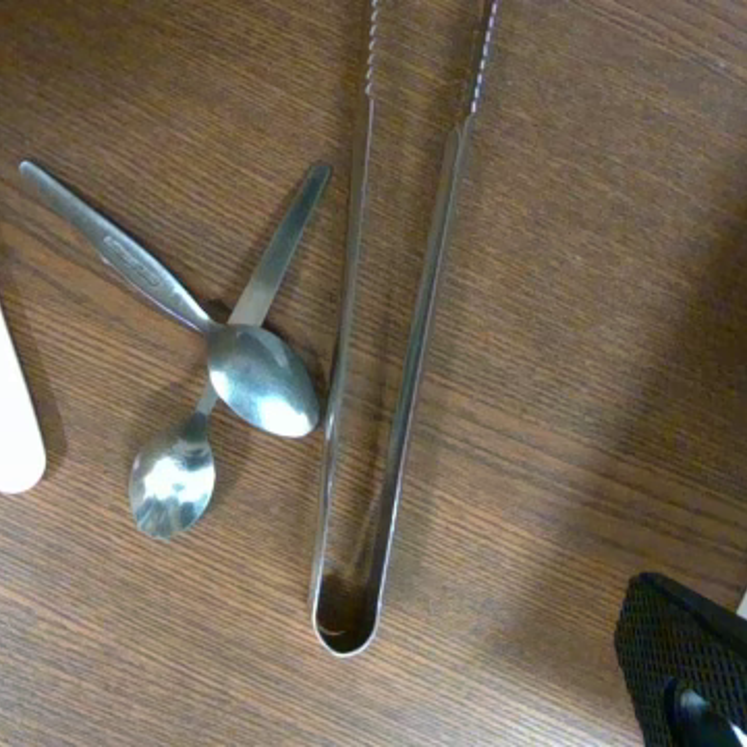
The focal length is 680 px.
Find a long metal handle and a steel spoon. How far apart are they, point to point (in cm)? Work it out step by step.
Long metal handle: pixel (125, 256), depth ≈ 22.9 cm
Steel spoon: pixel (258, 372), depth ≈ 22.0 cm
Offset across the image ≈ 6.0 cm
Depth offset = 22.9 - 22.0 = 0.9 cm
Distance = sqrt(offset across the image^2 + depth offset^2) = sqrt(6.0^2 + 0.9^2) = 6.1 cm
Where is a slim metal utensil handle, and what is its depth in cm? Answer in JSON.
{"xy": [347, 642], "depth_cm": 22.9}
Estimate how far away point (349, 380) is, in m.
0.23
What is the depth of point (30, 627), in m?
0.23
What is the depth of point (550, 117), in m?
0.24
